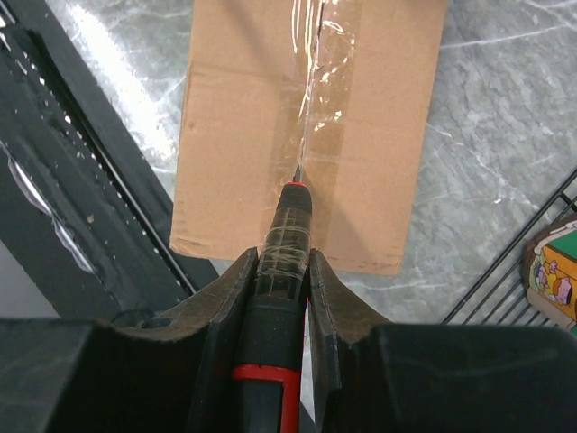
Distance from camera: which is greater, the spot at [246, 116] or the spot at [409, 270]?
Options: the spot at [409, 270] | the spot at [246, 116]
the spot at [409, 270]

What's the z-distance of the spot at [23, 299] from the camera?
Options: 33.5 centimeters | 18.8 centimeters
33.5 centimeters

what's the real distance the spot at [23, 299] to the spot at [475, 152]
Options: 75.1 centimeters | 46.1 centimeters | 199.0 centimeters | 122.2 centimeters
46.1 centimeters

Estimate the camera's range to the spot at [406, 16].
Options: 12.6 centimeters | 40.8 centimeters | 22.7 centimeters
22.7 centimeters

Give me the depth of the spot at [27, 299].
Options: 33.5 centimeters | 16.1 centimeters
33.5 centimeters

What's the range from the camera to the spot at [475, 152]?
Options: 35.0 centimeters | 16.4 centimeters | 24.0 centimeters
35.0 centimeters

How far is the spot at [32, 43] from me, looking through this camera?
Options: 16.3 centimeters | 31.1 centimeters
31.1 centimeters

